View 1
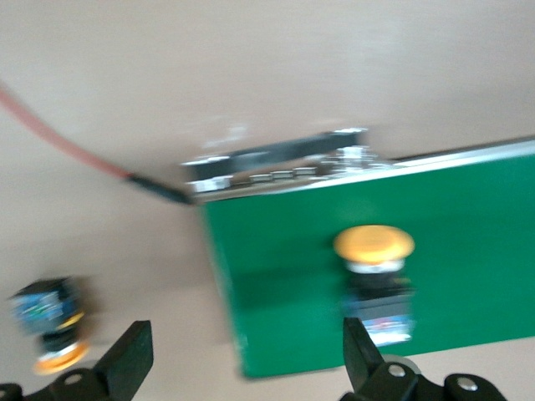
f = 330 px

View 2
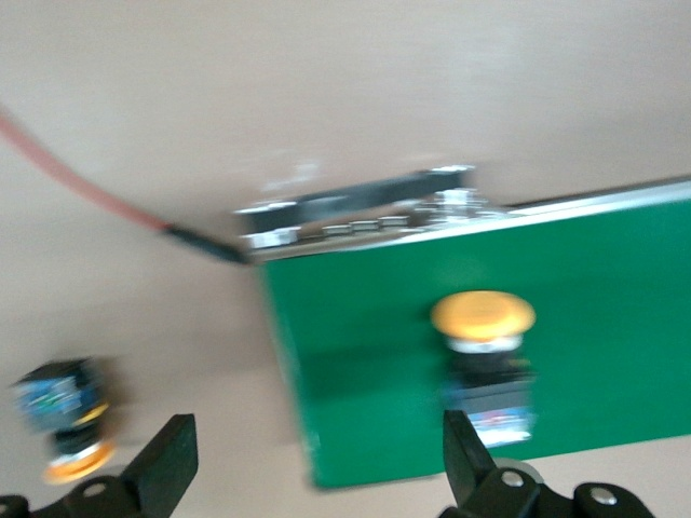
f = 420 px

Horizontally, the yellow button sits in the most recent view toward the right.
